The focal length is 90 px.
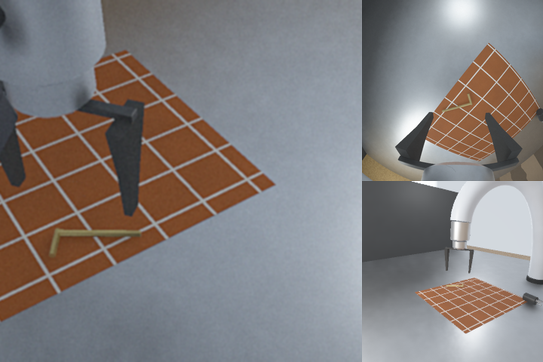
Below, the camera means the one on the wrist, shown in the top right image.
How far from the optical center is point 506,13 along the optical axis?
12.5 centimetres

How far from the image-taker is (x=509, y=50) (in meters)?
0.154

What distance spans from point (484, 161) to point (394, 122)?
0.379 metres

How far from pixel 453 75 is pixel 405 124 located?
0.201 m

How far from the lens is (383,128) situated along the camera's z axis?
26.1 cm

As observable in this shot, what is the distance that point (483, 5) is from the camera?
0.126 m

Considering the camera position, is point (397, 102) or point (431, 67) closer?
point (431, 67)

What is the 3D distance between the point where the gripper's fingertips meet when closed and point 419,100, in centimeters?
10.9

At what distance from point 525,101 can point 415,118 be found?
305 mm

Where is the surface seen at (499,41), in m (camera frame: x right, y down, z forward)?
(0.096, -0.102, 0.151)

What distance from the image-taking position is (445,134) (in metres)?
0.235

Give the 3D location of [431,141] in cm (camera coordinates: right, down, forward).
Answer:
(-7.0, 16.3, 25.1)

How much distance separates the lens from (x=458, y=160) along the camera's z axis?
0.284 meters

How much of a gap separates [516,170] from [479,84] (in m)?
0.678

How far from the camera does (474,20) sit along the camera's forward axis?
141 mm

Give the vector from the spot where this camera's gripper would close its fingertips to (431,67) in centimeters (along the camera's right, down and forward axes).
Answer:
(-5.3, -8.7, 3.6)

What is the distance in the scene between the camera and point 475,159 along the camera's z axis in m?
0.278

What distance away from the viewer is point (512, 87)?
17.9 centimetres

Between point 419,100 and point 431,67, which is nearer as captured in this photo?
point 431,67

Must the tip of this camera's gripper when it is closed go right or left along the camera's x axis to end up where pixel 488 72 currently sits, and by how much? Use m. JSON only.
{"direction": "right", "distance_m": 0.062}

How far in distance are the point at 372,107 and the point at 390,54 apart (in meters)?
0.207

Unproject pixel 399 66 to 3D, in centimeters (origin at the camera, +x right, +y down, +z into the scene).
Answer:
(-12.3, -5.5, 18.2)

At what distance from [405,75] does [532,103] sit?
1.134ft
